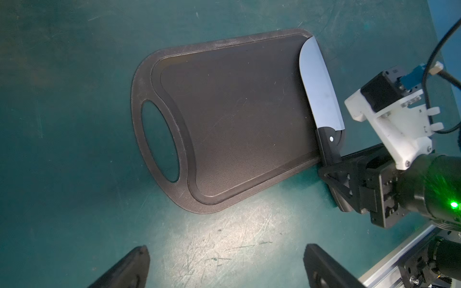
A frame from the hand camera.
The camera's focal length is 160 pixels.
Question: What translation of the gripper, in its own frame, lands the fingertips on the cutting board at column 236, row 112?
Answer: Right 1.2 centimetres, up 3.2 centimetres, forward 15.9 centimetres.

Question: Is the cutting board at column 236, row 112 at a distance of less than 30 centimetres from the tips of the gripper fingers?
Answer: Yes.

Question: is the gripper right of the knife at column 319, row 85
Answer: No.

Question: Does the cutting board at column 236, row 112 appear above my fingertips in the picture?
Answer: Yes.

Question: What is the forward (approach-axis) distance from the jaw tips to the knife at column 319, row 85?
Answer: 21.3 centimetres.

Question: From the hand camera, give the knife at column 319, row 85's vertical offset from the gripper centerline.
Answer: Up 6.0 centimetres.

